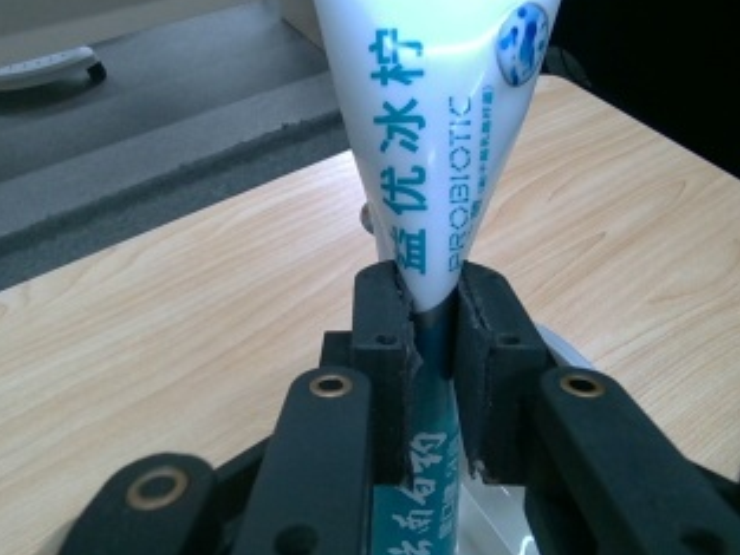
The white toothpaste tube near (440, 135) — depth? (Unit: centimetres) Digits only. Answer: 7.9
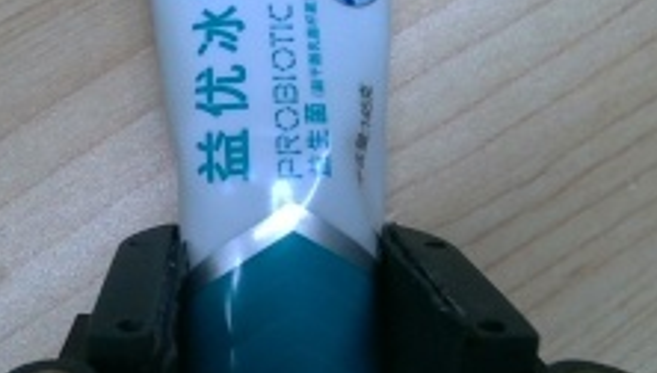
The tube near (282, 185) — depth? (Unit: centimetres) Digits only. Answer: 8.6
